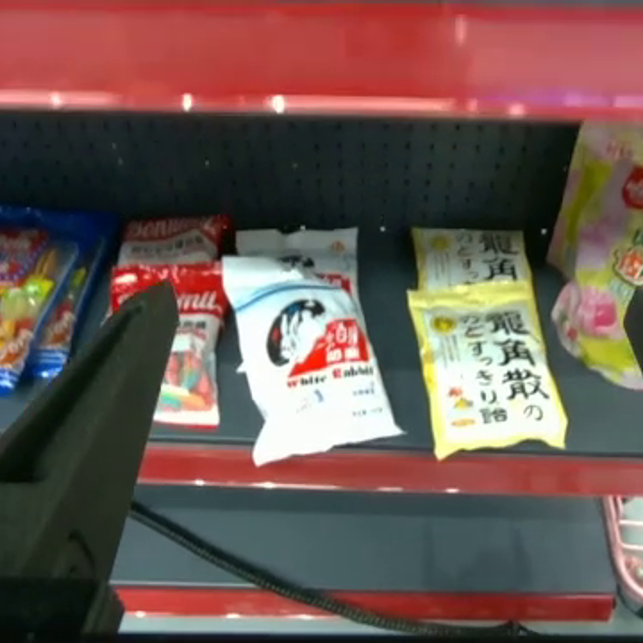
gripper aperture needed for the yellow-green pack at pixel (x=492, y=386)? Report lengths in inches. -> My estimate is 4.0 inches.
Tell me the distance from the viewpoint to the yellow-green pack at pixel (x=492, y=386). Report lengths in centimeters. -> Maybe 47.6 centimeters.
